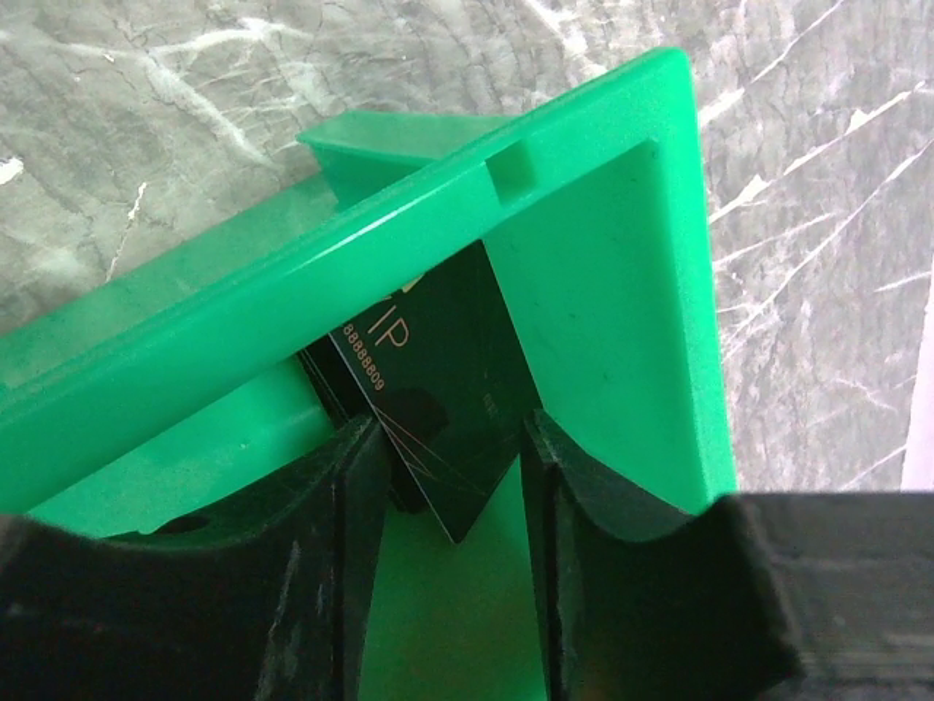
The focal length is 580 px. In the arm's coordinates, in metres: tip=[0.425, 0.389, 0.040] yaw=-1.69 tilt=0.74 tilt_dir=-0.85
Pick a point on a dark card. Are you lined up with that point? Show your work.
Dark card: pixel (432, 358)
Where the gripper would land if it went straight down: (445, 394)
Error right in the image ≈ -0.002 m
Error up in the image ≈ 0.012 m
Image right, in the arm's axes = (cos(yaw), sin(yaw)) = (cos(-1.69), sin(-1.69)) = (-0.119, -0.993)
Image up, in the arm's axes = (-sin(yaw), cos(yaw)) = (0.993, -0.119)
Move = error right * image right + error up * image up = -0.002 * (-0.119, -0.993) + 0.012 * (0.993, -0.119) = (0.012, 0.001) m
New position = tip + move = (0.425, 0.389) + (0.012, 0.001) = (0.437, 0.390) m
Distance to move = sqrt(0.012^2 + 0.001^2) = 0.012 m
Lined up (within 0.02 m)? 0.012 < 0.02, so yes
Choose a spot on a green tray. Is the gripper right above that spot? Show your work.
Green tray: pixel (161, 393)
Where the gripper would land if it went straight down: (445, 394)
Error right in the image ≈ -0.068 m
Error up in the image ≈ 0.042 m
Image right, in the arm's axes = (cos(yaw), sin(yaw)) = (cos(-1.69), sin(-1.69)) = (-0.119, -0.993)
Image up, in the arm's axes = (-sin(yaw), cos(yaw)) = (0.993, -0.119)
Move = error right * image right + error up * image up = -0.068 * (-0.119, -0.993) + 0.042 * (0.993, -0.119) = (0.050, 0.063) m
New position = tip + move = (0.425, 0.389) + (0.050, 0.063) = (0.475, 0.452) m
Distance to move = sqrt(0.050^2 + 0.063^2) = 0.080 m
Lined up (within 0.02 m)? 0.080 >= 0.02, so no
